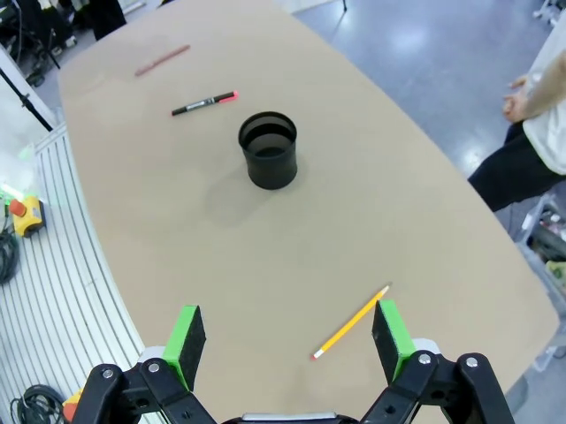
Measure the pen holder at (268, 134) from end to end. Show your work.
Actual span: about 12.1 cm
Edge pixels: (267, 112), (267, 189)
Span in the image = 189 - 112 = 77 px
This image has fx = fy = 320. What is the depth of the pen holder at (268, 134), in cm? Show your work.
Distance = focal length * actual span / span in the image = 320 * 12.1 / 77 = 50.3 cm
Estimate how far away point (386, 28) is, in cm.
201.3
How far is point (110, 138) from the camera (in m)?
0.577
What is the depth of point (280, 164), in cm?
45.1
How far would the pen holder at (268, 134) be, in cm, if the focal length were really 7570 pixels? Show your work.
Distance = focal length * actual span / span in the image = 7570 * 12.1 / 77 = 1189.6 cm
